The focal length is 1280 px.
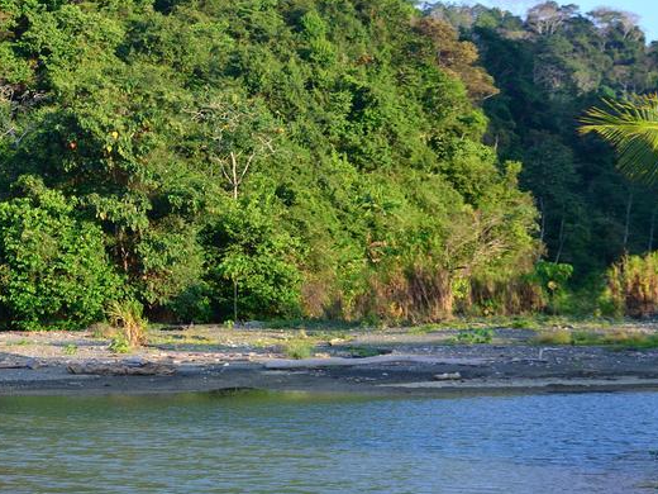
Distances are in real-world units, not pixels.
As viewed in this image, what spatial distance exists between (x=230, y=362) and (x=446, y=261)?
9.94 metres

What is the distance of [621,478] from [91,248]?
1695 cm

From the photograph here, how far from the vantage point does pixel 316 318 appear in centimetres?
2983

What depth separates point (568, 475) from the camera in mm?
13545

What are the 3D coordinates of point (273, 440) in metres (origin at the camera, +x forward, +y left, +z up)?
(15.35, 0.66, -2.31)

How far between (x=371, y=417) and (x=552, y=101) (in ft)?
142

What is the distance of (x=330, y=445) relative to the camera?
49.3 ft

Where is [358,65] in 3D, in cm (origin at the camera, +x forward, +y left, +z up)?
(4408, -102, 624)

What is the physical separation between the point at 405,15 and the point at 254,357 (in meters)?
27.9

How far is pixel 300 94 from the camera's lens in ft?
124

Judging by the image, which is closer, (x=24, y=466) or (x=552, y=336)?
(x=24, y=466)

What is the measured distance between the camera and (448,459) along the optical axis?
14330 mm

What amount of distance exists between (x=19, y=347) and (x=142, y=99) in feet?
28.7

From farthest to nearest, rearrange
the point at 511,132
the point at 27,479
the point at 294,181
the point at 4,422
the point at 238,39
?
the point at 511,132
the point at 238,39
the point at 294,181
the point at 4,422
the point at 27,479

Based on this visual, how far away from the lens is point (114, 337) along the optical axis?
24510 mm

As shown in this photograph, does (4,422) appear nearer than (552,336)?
Yes

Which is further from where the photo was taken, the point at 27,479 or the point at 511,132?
the point at 511,132

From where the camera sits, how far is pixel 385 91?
136ft

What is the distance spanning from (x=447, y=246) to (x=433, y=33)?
1946cm

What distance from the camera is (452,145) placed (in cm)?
4396

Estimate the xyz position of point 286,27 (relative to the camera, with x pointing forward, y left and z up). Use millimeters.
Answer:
(41481, 1375, 7143)

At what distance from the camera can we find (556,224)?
49.7 m

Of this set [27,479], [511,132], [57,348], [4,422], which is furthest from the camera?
[511,132]
